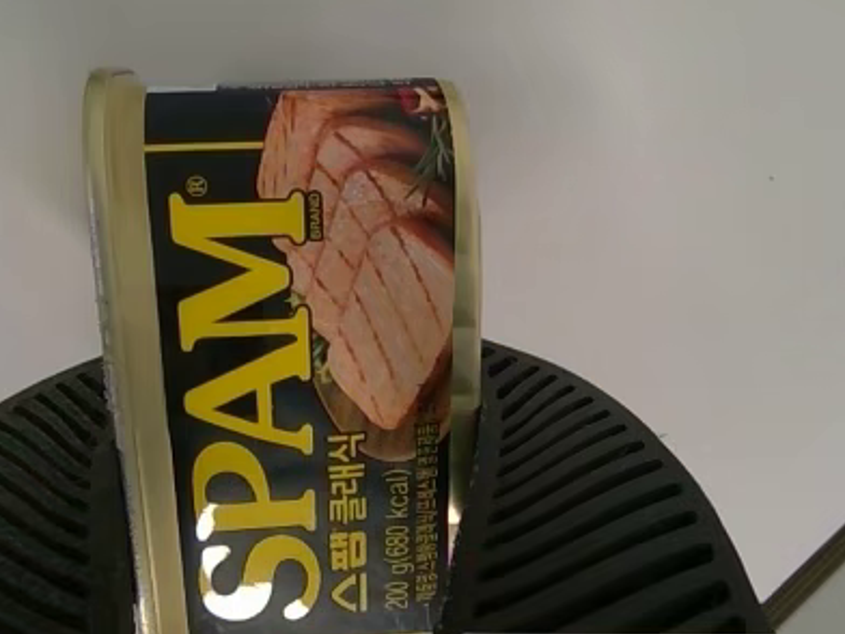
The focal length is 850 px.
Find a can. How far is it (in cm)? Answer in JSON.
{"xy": [287, 231], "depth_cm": 9.9}
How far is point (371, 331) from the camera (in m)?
0.103
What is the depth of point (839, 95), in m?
0.220
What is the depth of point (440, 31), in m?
0.179
